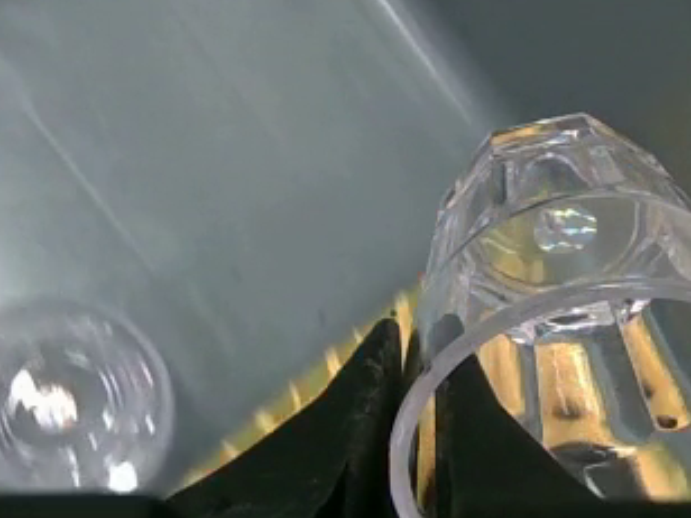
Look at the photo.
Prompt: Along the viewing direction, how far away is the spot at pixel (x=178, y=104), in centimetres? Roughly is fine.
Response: 34

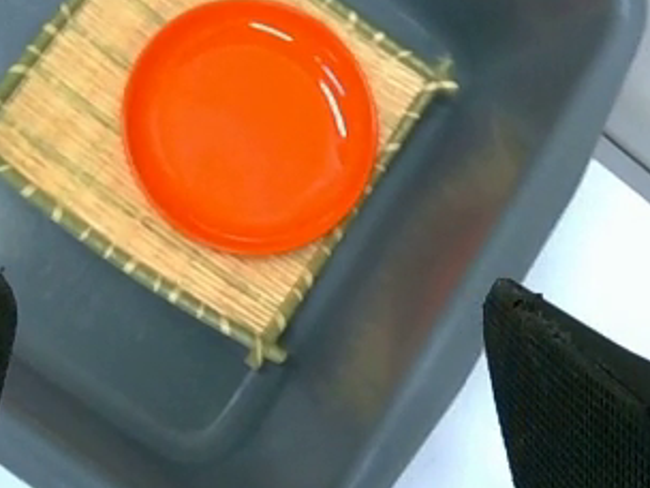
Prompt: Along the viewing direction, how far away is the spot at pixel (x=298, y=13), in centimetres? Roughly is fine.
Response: 50

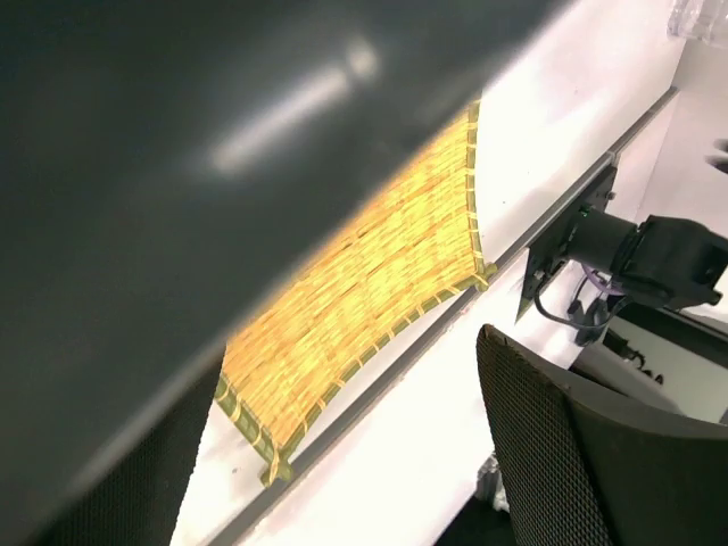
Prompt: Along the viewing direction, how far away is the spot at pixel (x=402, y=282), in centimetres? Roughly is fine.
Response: 30

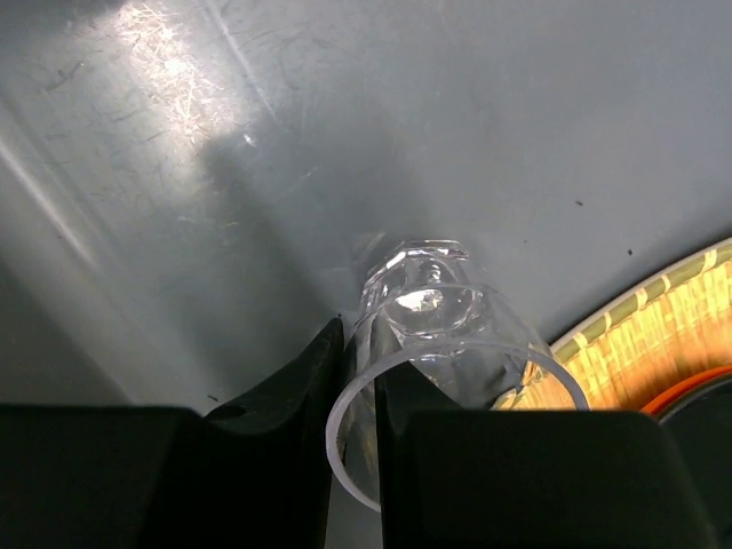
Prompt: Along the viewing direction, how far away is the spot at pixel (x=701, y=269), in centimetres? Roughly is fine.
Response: 20

